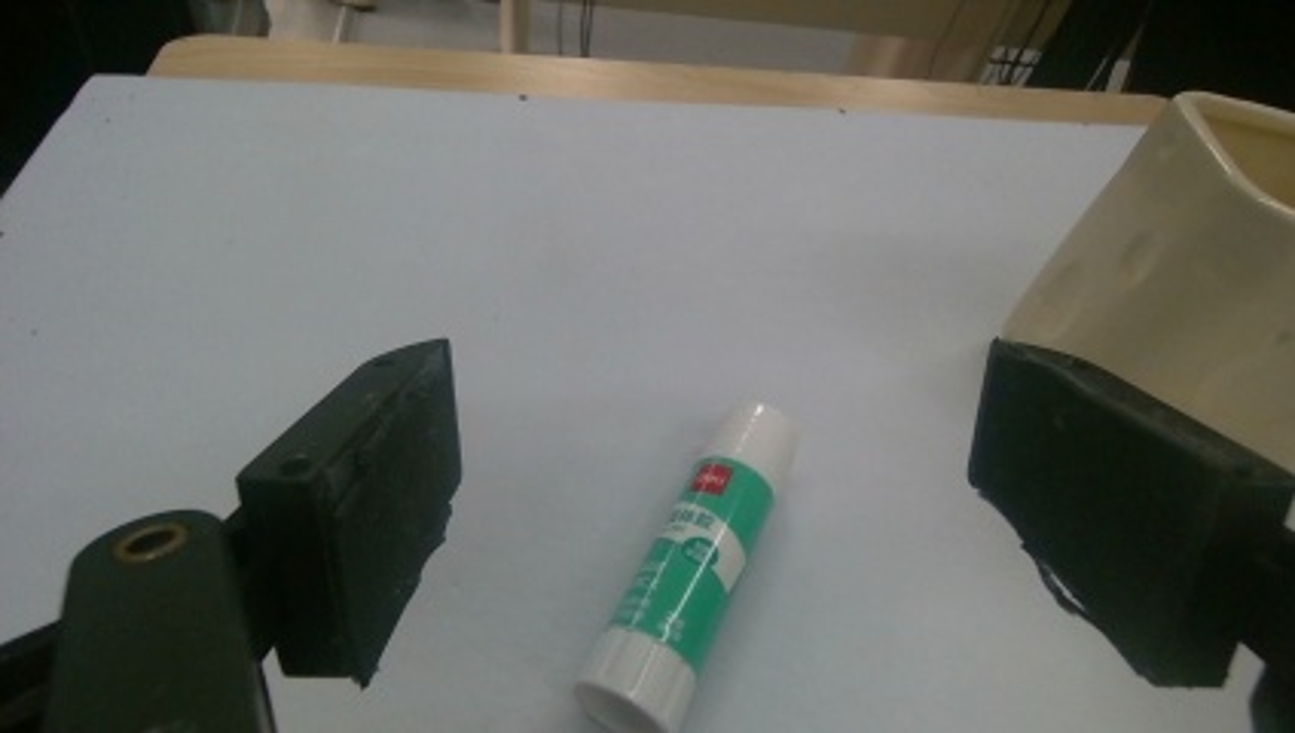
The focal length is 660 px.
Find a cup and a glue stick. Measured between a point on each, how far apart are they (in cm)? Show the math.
Cup: pixel (1180, 248), depth ~ 18.0 cm
Glue stick: pixel (694, 557), depth ~ 16.4 cm
Difference in the image plane ~ 15.6 cm
Depth difference = 18.0 - 16.4 = 1.6 cm
Total distance = sqrt(difference in the image plane**2 + depth difference**2) = sqrt(15.6**2 + 1.6**2) = 15.7 cm
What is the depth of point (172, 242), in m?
0.244
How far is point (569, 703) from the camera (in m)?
0.159
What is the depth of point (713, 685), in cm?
16.7
